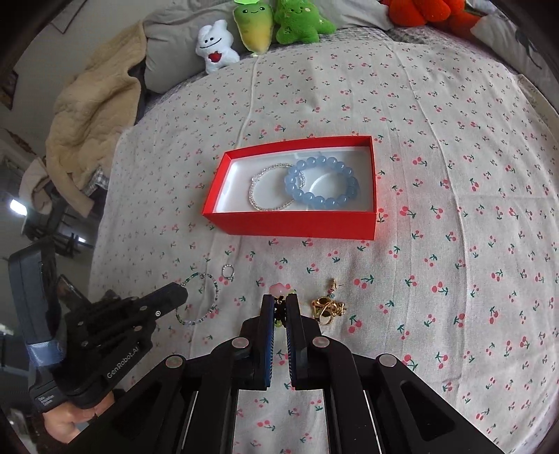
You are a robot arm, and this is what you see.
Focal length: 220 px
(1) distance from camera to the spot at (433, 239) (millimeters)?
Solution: Maybe 176 mm.
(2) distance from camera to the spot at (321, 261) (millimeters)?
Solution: Maybe 214 mm.
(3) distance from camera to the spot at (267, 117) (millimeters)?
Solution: Maybe 309 mm.
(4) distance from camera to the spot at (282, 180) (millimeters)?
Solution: Maybe 225 mm.
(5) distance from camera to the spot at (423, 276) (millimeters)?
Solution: Maybe 170 mm.
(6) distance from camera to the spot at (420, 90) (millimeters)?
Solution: Maybe 230 mm.
